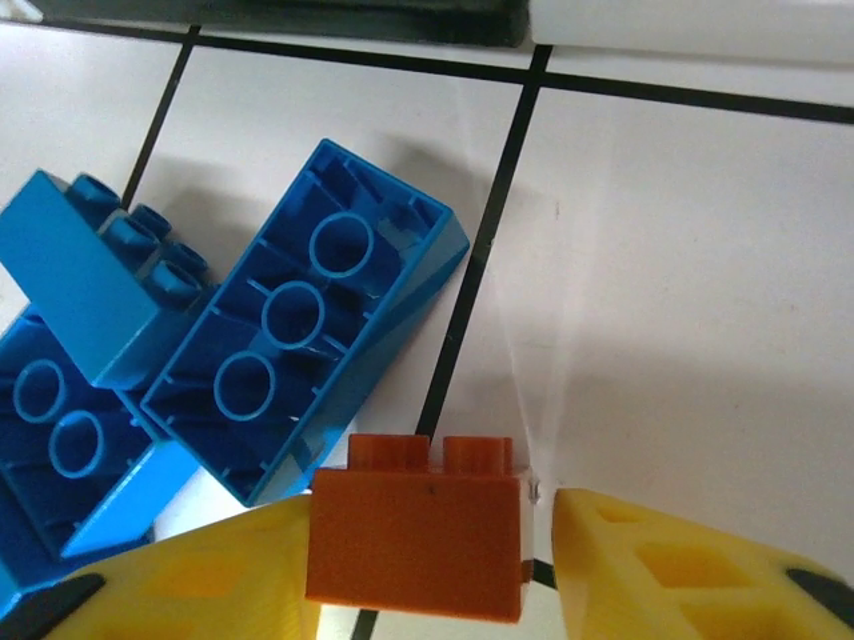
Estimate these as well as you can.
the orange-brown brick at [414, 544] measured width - 3.2 cm
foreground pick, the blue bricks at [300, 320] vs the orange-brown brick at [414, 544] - the orange-brown brick
